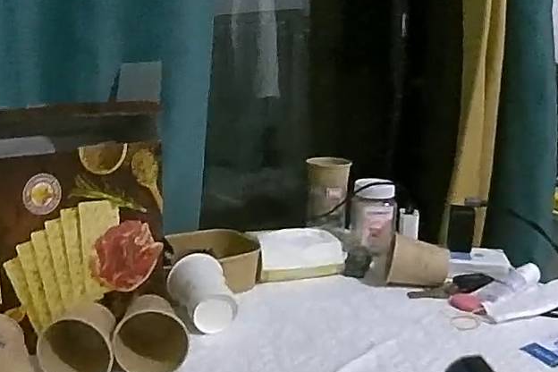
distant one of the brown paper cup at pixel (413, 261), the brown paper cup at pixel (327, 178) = brown paper cup at pixel (327, 178)
